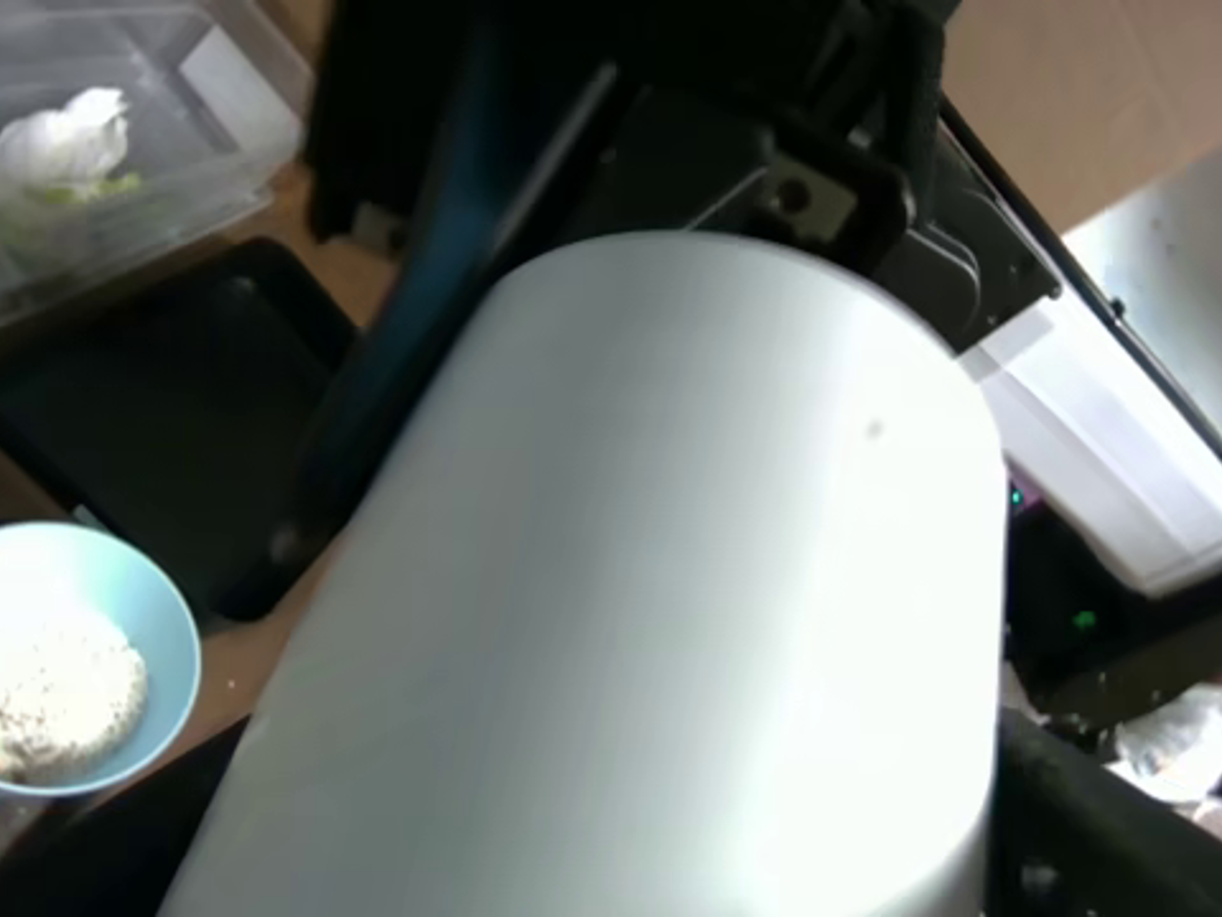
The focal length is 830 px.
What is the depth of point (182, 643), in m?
0.408
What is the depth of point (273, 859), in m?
0.063
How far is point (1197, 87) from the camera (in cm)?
66.5
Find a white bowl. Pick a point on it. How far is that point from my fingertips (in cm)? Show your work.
Where the fingertips would meet: at (613, 752), depth: about 9.5 cm
White bowl: at (36, 569), depth: about 37.4 cm
Forward = object depth - fingertip depth = 37.4 - 9.5 = 27.9 cm
Right of the fingertips: about -26.6 cm
Down from the fingertips: about 1.6 cm
Distance = sqrt(forward^2 + right^2 + down^2) = sqrt(27.9^2 + (-26.6)^2 + 1.6^2) = 38.6 cm
